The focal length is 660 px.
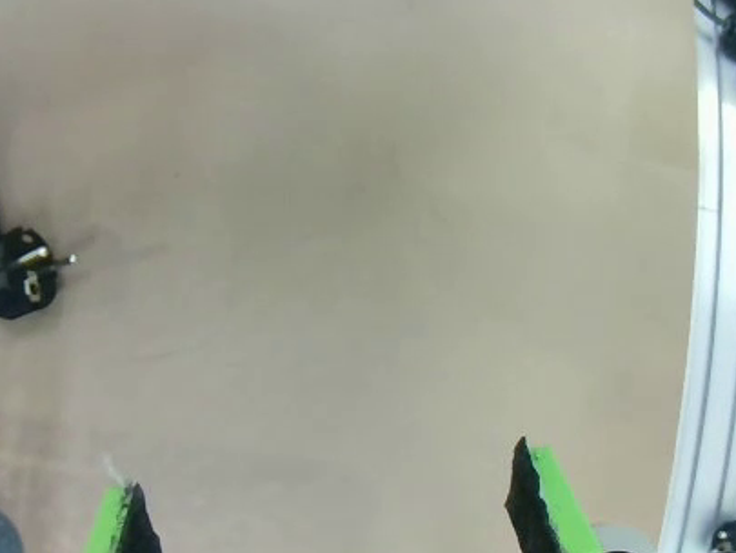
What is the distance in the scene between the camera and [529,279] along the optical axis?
0.973ft

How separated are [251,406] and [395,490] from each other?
0.074 meters

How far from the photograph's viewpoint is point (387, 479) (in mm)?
282

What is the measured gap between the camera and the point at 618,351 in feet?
0.971

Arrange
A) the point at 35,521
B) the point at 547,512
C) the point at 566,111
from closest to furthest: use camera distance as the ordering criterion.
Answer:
the point at 547,512
the point at 35,521
the point at 566,111

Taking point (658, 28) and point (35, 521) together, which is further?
point (658, 28)

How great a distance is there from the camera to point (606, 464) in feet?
0.949

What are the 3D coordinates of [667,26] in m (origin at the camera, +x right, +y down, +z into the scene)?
(0.164, -0.138, 0.319)

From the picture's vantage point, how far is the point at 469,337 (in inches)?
11.48

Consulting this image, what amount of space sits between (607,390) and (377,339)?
11.2 centimetres

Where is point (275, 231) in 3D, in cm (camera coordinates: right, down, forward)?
(-4.1, -2.0, 29.1)

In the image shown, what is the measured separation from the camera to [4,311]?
0.838ft

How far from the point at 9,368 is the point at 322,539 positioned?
166 mm

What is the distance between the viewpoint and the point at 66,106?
11.42 inches

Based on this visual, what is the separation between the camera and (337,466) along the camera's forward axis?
11.07 inches

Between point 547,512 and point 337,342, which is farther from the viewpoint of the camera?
point 337,342

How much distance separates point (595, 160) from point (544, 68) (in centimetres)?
5.2

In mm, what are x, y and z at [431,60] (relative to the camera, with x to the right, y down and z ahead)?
(31, -103, 305)

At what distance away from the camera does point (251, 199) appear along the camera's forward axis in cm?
29.1

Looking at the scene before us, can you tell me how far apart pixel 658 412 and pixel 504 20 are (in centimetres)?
20.6

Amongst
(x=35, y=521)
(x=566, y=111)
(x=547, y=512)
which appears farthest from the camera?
(x=566, y=111)

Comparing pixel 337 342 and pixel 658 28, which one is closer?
pixel 337 342

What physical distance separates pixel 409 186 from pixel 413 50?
0.225ft
